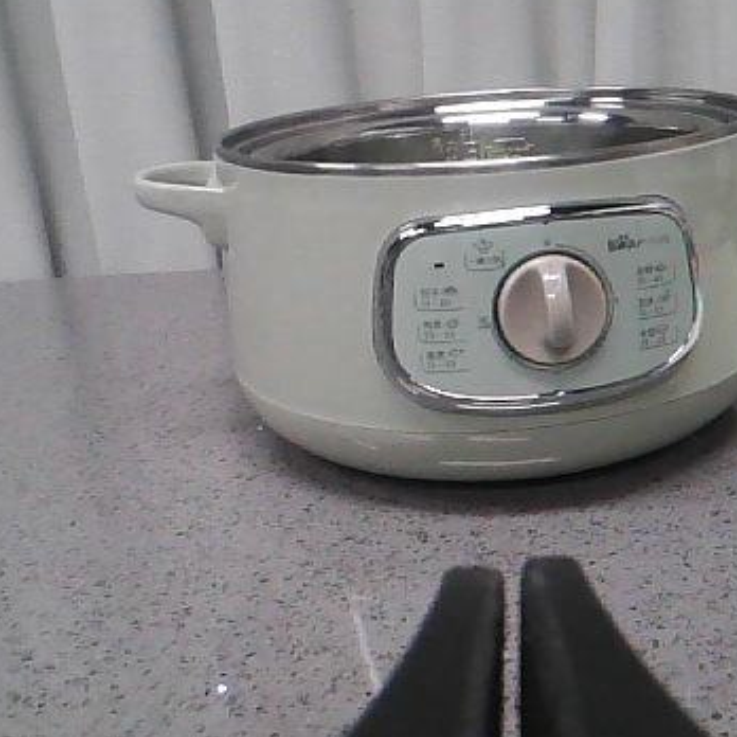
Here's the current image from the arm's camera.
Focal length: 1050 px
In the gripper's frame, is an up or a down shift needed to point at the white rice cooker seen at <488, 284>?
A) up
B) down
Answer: B) down
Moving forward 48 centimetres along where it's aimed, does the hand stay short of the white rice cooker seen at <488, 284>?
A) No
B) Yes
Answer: A) No
